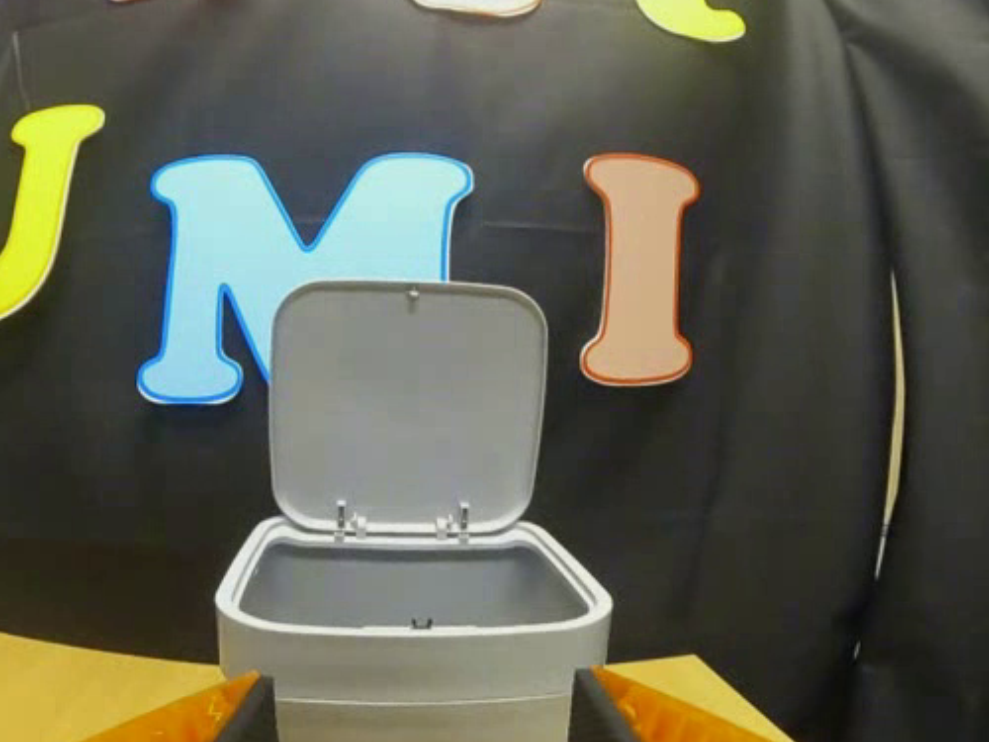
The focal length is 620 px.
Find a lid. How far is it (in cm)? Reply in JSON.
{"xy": [406, 359], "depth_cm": 42.4}
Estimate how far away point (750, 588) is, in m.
0.732
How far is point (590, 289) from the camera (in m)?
0.663
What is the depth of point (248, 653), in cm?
22.8
